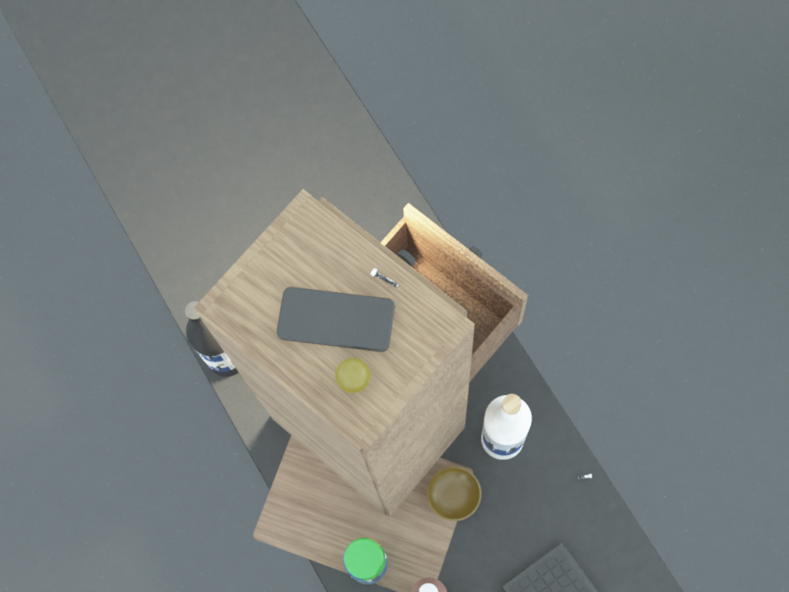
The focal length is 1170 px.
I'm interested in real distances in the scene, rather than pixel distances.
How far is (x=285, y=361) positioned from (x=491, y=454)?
0.722m

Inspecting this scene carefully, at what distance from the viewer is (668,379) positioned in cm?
303.1

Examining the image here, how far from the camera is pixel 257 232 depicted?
2.224 m

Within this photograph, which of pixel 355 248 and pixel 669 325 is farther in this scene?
pixel 669 325

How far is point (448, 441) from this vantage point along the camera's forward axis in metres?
2.034

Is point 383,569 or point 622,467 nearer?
point 383,569

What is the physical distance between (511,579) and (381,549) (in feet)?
0.791

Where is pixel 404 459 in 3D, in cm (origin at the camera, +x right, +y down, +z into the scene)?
(1.5, 24.1, 172.5)

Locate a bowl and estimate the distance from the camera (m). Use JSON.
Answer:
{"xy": [454, 493], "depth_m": 2.059}

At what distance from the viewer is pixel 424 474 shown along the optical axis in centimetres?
206.5

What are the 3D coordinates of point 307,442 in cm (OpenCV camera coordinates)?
(-14.6, 24.7, 196.3)

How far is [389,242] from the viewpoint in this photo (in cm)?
189.5

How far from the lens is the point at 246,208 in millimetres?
2240

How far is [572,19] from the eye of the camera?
3.352m

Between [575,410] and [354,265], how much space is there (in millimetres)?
1660

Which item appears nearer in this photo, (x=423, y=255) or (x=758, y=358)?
(x=423, y=255)

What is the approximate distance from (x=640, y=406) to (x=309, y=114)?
125.5cm

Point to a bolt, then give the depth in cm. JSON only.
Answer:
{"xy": [381, 277], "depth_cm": 146.2}

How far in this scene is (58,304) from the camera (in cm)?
315.9
